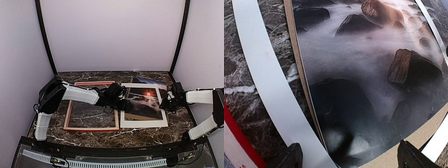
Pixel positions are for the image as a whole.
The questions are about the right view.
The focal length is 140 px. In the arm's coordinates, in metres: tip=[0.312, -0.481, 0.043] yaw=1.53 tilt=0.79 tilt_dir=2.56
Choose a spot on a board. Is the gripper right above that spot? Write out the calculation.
Board: pixel (419, 135)
Spot straight below the gripper: (337, 144)
Offset right in the picture ~ 0.113 m
Offset up in the picture ~ -0.008 m, ignoring height (the point only appears above the landing spot because of the viewpoint)
Picture right, in the arm's axes = (cos(yaw), sin(yaw)) = (cos(1.53), sin(1.53)) = (0.041, 0.999)
Picture up, in the arm's axes = (-sin(yaw), cos(yaw)) = (-0.999, 0.041)
Move = offset right * picture right + offset up * picture up = 0.113 * (0.041, 0.999) + (-0.008) * (-0.999, 0.041) = (0.013, 0.113) m
New position = tip + move = (0.312, -0.481) + (0.013, 0.113) = (0.325, -0.368) m
Length of the move = sqrt(0.013**2 + 0.113**2) = 0.114 m
Lined up (within 0.02 m)? 0.114 >= 0.02, so no
